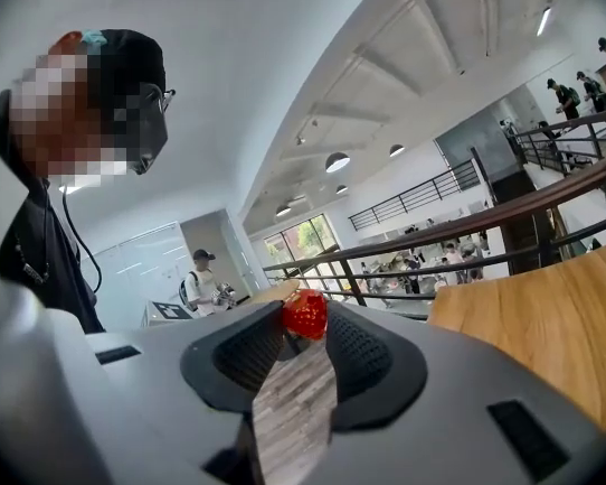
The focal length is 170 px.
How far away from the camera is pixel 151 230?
1821mm

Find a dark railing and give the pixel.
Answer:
(529, 207)

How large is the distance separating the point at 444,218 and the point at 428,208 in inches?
20.05

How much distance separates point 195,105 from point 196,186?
1.119m

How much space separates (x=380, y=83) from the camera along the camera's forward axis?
2.079 meters

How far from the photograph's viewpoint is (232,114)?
1.523m

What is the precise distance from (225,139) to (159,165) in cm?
100.1

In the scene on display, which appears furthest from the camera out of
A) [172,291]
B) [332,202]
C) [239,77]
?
[332,202]

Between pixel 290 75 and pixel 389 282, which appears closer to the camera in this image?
pixel 290 75

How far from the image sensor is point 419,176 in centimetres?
382.3

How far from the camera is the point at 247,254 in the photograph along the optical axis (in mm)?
2440

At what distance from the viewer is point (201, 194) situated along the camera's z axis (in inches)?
86.45

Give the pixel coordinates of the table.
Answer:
(574, 310)

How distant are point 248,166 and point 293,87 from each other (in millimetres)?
1032

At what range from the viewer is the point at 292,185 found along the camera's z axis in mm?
4891

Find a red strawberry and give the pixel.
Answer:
[305,313]

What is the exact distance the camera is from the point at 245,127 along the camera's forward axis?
1.395 m

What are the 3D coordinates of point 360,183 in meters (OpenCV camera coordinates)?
(2.043, -2.074, 5.542)

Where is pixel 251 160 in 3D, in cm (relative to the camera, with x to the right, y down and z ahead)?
(-53.0, -81.2, 154.0)

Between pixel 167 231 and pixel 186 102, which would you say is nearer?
pixel 186 102
